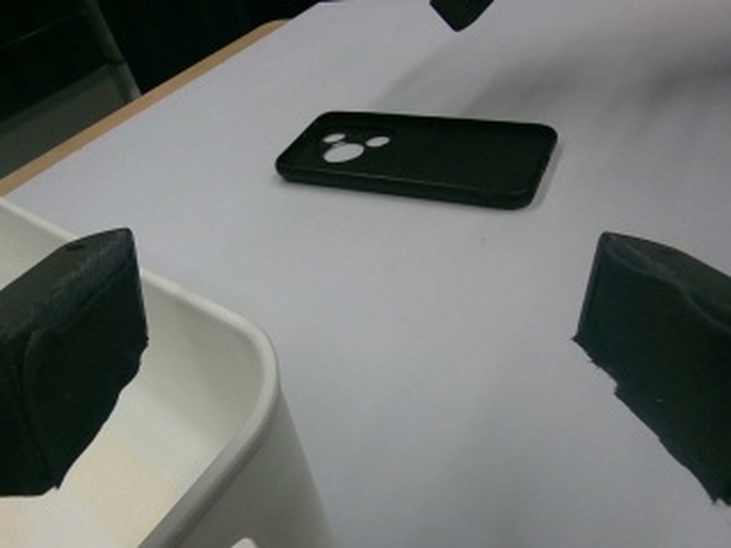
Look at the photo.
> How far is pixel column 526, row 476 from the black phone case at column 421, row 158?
209 millimetres.
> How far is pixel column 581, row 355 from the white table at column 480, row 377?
40 millimetres.
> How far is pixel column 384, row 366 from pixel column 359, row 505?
59 millimetres.
